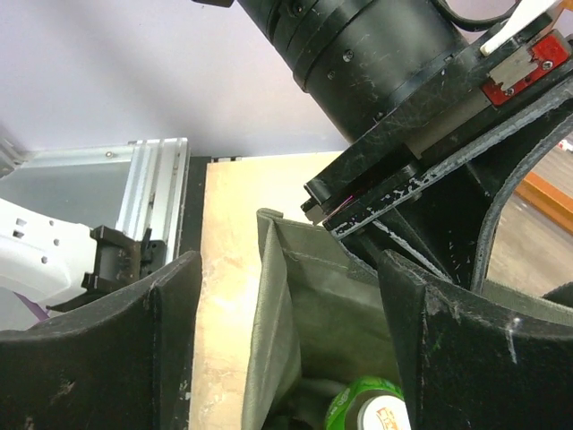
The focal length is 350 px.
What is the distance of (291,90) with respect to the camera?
1.728ft

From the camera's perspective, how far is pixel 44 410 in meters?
0.060

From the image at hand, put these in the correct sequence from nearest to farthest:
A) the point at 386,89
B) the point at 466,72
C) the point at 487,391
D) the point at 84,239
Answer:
1. the point at 487,391
2. the point at 466,72
3. the point at 386,89
4. the point at 84,239

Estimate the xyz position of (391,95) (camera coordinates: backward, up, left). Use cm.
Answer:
(-11.9, 4.2, -3.4)

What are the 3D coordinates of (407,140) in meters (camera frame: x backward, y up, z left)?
(-0.117, 0.026, -0.038)

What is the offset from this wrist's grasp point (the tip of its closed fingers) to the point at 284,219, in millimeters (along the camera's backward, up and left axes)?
(-29, 16, 3)

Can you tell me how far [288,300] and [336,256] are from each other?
48mm

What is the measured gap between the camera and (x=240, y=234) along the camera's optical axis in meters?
0.511

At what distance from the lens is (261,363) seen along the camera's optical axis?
15.4 cm

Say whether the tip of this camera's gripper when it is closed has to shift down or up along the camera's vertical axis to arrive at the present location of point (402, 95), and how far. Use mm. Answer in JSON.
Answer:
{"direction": "up", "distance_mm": 58}

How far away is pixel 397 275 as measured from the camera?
0.125 m

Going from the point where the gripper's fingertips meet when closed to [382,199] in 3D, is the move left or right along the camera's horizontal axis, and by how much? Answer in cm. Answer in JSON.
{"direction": "right", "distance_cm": 3.5}

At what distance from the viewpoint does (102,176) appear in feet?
1.863

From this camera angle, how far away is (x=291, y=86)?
1.708 feet

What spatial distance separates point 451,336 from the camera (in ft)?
0.272

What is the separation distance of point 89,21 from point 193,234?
0.295 m

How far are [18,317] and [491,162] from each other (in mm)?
557

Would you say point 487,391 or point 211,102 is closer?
point 487,391

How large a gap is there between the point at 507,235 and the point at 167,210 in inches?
19.46

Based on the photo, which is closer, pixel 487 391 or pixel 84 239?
pixel 487 391

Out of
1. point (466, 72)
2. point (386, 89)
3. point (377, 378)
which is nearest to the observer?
point (466, 72)

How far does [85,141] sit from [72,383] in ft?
2.036

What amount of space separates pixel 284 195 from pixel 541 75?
0.458 meters

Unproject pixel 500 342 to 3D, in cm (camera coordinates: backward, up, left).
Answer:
(-6.4, -2.2, -3.8)

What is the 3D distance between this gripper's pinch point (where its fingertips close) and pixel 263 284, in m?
0.023

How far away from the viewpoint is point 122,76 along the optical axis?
19.08 inches

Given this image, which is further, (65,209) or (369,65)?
(65,209)
